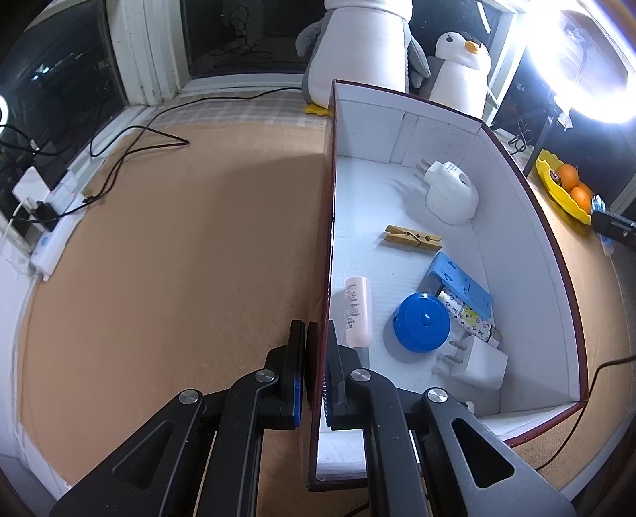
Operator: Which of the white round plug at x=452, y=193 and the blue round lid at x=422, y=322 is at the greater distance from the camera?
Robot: the white round plug
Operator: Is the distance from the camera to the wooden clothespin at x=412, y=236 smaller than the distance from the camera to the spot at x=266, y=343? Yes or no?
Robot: no
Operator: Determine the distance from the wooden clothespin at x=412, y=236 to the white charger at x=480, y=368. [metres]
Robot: 0.136 metres
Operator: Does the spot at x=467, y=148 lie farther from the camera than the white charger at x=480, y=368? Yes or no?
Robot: yes
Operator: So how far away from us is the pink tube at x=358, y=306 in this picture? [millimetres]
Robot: 177 millimetres
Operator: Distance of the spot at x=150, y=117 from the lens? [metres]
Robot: 0.354 metres
